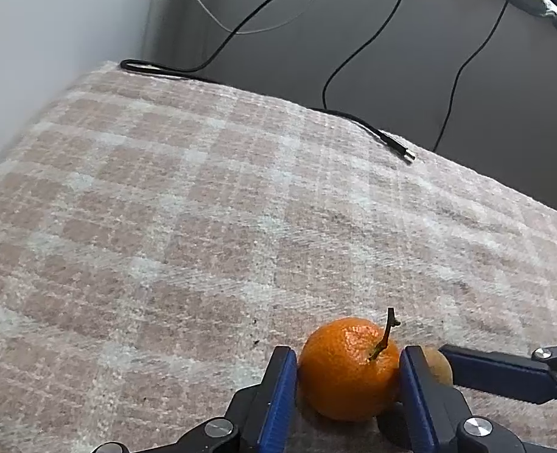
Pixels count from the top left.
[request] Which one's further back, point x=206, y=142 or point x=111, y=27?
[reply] point x=111, y=27
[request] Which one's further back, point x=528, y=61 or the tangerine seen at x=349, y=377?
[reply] point x=528, y=61
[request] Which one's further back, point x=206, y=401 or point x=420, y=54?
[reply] point x=420, y=54
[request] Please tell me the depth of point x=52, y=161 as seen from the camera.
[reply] 17.2 centimetres
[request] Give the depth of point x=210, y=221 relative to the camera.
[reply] 17.2 centimetres
